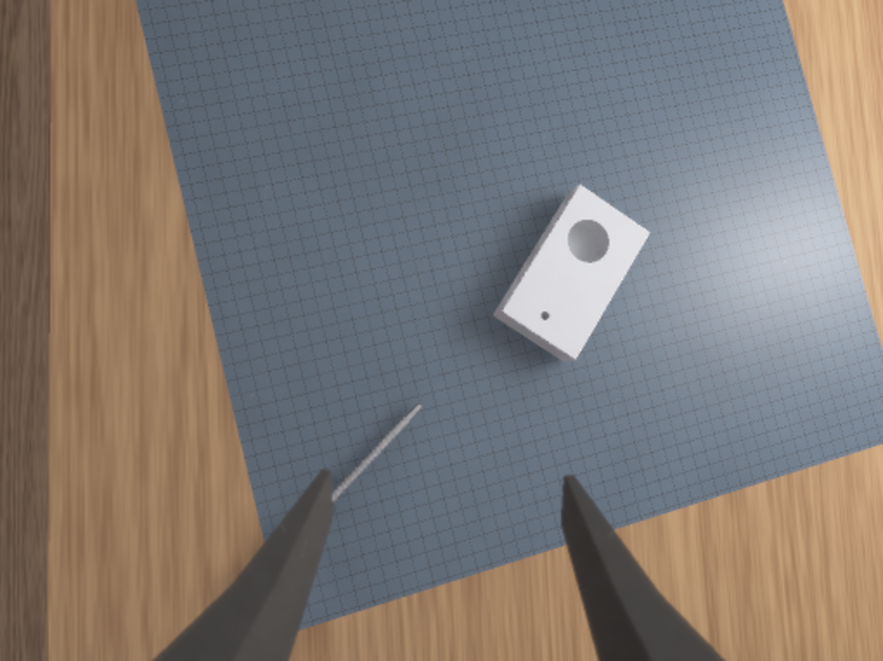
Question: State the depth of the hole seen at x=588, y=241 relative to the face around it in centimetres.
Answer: 1.4

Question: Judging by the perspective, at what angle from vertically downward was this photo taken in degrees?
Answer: 10

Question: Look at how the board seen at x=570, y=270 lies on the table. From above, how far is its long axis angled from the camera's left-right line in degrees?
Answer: 58

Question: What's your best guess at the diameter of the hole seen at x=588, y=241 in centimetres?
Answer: 2.5

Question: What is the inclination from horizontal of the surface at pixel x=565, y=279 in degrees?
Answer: 0

